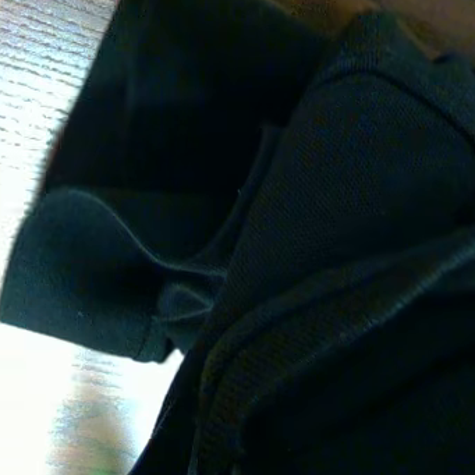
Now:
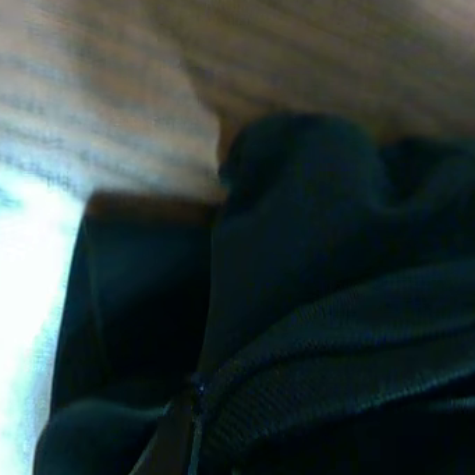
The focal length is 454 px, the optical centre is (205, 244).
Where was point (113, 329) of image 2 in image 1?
[184, 157]
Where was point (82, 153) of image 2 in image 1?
out of view
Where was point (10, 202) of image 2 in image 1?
out of view
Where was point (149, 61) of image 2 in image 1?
out of view
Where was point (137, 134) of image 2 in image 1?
out of view
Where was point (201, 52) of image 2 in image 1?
out of view
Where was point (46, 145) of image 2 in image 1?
out of view
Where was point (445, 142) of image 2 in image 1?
out of view
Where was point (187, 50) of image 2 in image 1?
out of view
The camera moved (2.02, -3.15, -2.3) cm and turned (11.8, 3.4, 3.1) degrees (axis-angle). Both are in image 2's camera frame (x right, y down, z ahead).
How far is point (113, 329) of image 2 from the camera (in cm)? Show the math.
Same point in image 1: (184, 157)
Lens distortion: small
Without the rotation = (184, 157) rotated by (-11.8, -3.4, -3.1) degrees = (155, 253)
Shift in y = 253 − 329 = -76 px
Pixels from centre = 253 − 244 = 9 px
Depth = (focal length × move down − pixels from centre × move ahead) ÷ shift = (454 × (-3.15) − 9 × (-2.3)) ÷ (-76) = (-1430.1 − (-20.7)) ÷ (-76) = -1409.4 ÷ (-76) = 18.5 cm
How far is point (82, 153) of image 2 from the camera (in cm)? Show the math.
Same point in image 1: out of view, so can't triangulate
Depth ≈ 16.4 cm
